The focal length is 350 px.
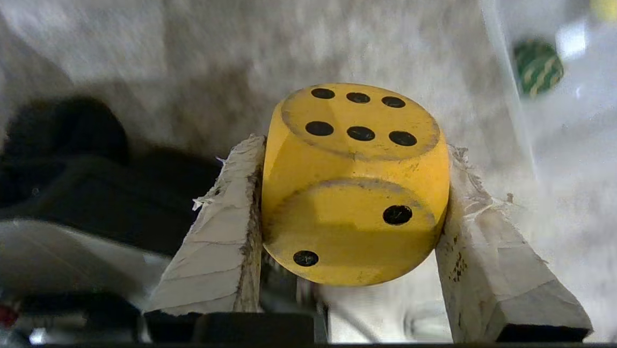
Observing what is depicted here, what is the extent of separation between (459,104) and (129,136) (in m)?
0.46

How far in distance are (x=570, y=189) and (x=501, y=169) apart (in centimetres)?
13.0

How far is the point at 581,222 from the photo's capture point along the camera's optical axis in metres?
0.59

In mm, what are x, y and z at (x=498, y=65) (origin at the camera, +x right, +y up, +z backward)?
(231, 132, -416)

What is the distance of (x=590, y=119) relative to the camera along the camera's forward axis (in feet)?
1.51

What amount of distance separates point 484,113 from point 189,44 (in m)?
0.39

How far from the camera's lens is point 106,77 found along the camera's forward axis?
44.8 cm

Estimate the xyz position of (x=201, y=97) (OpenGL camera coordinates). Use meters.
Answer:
(-0.141, 0.101, -0.462)

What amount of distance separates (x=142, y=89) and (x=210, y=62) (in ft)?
0.34

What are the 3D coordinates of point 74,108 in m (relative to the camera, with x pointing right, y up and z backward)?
(-0.303, 0.085, -0.456)

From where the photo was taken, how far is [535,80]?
0.37 meters

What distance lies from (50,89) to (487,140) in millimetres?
597

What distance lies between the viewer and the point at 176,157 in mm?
516

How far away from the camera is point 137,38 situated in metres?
0.41

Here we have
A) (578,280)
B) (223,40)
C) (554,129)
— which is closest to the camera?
(223,40)

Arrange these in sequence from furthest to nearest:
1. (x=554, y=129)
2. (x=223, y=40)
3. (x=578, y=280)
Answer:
1. (x=578, y=280)
2. (x=554, y=129)
3. (x=223, y=40)

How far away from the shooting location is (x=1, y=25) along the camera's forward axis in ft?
1.35

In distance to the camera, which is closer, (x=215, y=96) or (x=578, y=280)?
(x=215, y=96)

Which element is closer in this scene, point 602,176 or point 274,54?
point 274,54

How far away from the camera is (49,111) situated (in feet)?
1.52

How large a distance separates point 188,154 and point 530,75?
45.2cm

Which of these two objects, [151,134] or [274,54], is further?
[151,134]

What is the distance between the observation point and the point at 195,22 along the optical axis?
1.312 feet
